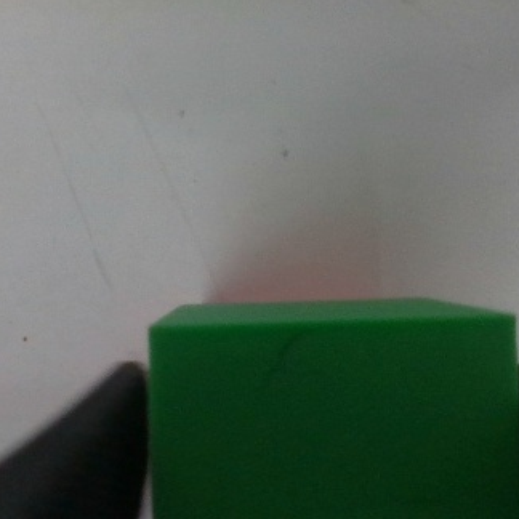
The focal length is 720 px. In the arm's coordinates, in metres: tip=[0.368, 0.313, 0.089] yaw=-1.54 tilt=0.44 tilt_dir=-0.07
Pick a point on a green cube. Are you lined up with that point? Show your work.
Green cube: at (332, 409)
Where the gripper would land: (321, 422)
Gap right in the picture ≈ 0.000 m
Gap up in the picture ≈ 0.004 m
Picture right, in the arm's axes = (cos(yaw), sin(yaw)) = (cos(-1.54), sin(-1.54)) = (0.031, -1.000)
Picture up, in the arm's axes = (-sin(yaw), cos(yaw)) = (1.000, 0.031)
Move = gap right × picture right + gap up × picture up = 0.000 × (0.031, -1.000) + 0.004 × (1.000, 0.031) = (0.004, 0.000) m
New position = tip + move = (0.368, 0.313) + (0.004, 0.000) = (0.372, 0.313) m
Distance to move = √(0.004² + 0.000²) = 0.004 m
Lined up (within 0.02 m)? 0.004 < 0.02, so yes
